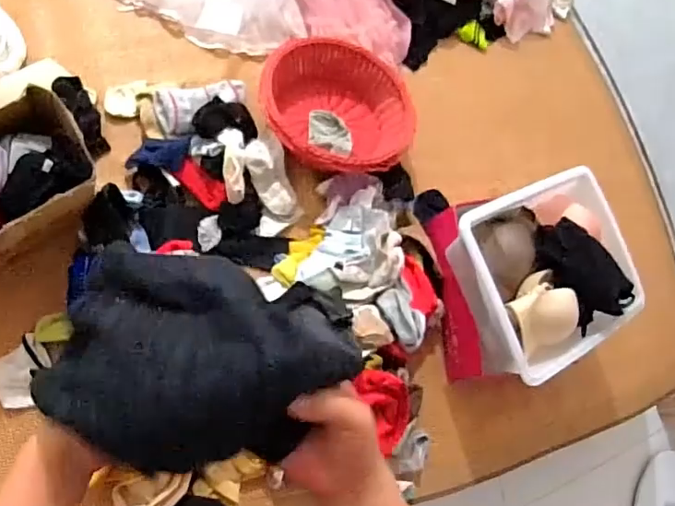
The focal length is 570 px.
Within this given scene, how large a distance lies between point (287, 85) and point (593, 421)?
921mm

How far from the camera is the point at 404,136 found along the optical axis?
1.039m

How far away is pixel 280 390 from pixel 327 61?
861mm

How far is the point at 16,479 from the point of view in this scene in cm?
32.9

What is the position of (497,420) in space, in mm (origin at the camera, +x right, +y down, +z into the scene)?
(309, 291, 994)

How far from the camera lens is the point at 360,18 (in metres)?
1.105

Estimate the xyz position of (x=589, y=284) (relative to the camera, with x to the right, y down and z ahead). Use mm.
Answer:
(432, 38, 894)

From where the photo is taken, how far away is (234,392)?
307 mm

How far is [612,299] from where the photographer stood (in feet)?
2.991

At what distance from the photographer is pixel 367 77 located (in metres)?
1.066

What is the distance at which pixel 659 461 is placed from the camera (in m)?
1.722

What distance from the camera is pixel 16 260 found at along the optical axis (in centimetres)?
73.1

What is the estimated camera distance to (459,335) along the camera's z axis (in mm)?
985

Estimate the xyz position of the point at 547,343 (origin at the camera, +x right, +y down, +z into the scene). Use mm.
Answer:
(353, 134, 884)
